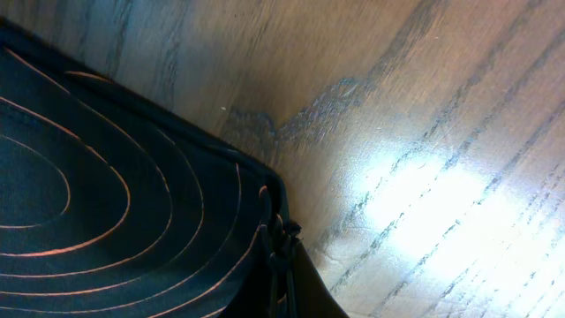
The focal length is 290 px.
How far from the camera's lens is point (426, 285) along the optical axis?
99 mm

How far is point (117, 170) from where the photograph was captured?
0.088m

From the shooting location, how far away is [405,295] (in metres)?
0.101

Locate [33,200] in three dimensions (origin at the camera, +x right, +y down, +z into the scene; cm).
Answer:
(-7.9, 1.4, 9.1)

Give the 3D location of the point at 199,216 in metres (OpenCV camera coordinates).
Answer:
(-0.026, 0.019, 0.092)

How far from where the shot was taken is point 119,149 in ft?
0.283

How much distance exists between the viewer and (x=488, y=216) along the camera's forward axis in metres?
0.092

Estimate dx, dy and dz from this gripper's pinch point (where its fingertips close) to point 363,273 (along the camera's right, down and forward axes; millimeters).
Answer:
(29, 5, 3)

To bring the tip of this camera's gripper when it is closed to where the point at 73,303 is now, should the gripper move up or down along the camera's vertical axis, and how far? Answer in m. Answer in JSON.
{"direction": "down", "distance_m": 0.018}

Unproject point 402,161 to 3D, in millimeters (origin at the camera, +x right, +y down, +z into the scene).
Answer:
(37, 1, 87)

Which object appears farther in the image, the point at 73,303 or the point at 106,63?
the point at 73,303

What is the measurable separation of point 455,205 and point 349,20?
66mm

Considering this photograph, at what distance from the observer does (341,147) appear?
0.086 meters

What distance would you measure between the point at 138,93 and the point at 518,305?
0.478 ft

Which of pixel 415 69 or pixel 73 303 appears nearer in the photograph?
pixel 415 69

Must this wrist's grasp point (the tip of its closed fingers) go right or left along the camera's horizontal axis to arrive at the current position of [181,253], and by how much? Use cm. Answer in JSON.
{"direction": "left", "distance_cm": 3.3}

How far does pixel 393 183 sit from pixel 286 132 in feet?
0.121

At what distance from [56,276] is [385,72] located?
12.8 centimetres

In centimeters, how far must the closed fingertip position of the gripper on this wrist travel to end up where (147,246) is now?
4.4

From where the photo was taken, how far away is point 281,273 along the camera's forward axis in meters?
0.072

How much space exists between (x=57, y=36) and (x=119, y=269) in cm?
7.5

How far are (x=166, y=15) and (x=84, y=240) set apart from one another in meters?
0.077

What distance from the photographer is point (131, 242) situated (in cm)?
9.5

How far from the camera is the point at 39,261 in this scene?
3.85 inches
